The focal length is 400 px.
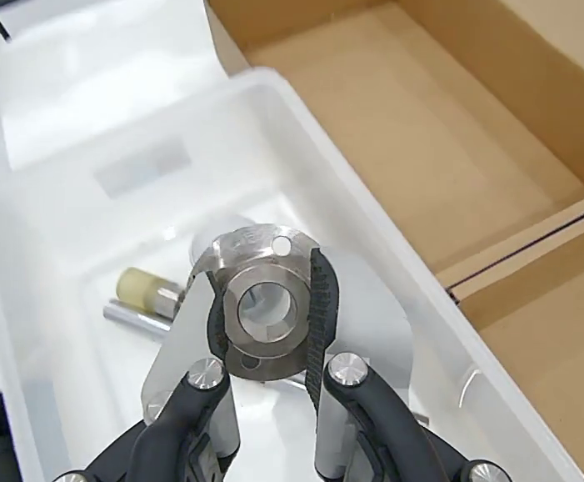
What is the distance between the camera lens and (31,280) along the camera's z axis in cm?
25.0

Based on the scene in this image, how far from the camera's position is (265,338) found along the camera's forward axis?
0.425 ft

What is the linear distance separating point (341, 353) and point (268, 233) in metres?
0.055

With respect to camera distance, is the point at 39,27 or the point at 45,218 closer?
the point at 45,218

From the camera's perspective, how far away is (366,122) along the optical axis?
0.359 meters

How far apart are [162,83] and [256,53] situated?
0.308 feet

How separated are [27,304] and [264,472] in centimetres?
17.0

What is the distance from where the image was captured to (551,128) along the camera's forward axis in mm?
327

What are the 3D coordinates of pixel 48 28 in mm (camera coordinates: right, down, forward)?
(-250, -217, 436)

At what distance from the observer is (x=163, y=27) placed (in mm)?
431

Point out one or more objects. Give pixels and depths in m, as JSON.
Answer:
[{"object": "cream-tipped cylinder", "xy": [146, 294], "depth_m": 0.281}, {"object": "metal flanged hub", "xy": [277, 332], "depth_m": 0.130}]

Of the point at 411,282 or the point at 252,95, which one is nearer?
the point at 411,282

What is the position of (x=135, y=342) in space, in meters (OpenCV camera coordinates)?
(-0.110, 0.072, 0.287)

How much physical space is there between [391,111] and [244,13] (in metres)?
0.159

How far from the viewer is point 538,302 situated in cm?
26.9

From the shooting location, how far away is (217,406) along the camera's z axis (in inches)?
3.25

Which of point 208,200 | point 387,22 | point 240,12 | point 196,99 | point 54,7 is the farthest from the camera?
point 54,7

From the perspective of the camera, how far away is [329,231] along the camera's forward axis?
291 millimetres
